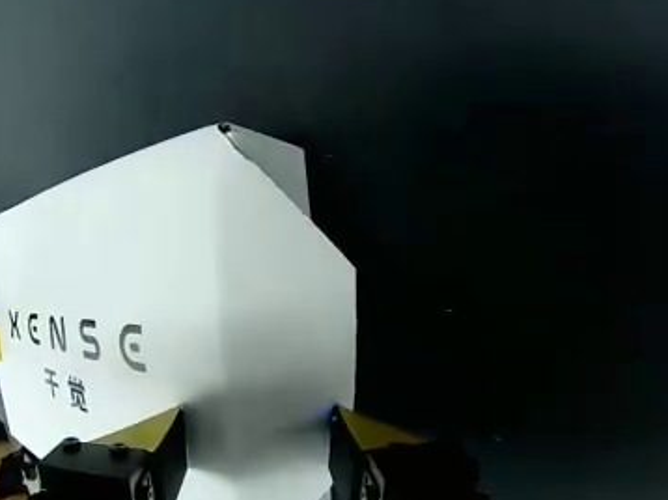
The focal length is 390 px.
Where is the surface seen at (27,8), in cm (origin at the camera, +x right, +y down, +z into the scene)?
(-23.6, -21.0, 20.3)

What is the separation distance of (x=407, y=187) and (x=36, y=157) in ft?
0.764

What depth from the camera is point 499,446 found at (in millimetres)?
110

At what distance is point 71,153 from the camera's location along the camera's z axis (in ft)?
0.591

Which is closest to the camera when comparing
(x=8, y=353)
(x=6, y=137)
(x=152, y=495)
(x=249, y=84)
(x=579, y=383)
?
(x=152, y=495)

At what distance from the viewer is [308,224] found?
10.6 centimetres

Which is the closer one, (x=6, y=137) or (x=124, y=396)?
(x=124, y=396)

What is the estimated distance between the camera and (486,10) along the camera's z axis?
0.326ft

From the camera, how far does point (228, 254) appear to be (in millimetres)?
100

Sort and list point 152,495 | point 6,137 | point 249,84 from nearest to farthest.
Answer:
point 152,495, point 249,84, point 6,137

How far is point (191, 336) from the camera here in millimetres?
104

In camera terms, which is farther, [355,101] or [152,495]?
[355,101]

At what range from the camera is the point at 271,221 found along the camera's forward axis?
0.337 feet

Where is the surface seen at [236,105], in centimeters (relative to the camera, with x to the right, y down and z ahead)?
(-3.5, -5.4, 13.6)

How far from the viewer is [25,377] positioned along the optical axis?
15.0cm

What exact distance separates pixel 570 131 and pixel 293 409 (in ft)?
0.372

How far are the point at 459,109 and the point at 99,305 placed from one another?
13.4 cm

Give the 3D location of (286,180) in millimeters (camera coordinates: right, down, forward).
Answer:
(-14, -21, 116)

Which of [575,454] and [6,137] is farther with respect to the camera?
[6,137]

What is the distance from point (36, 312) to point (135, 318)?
0.250ft

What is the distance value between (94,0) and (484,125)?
21.9 cm

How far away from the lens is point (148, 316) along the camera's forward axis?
4.30 inches

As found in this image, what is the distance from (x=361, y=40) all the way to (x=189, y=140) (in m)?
0.065
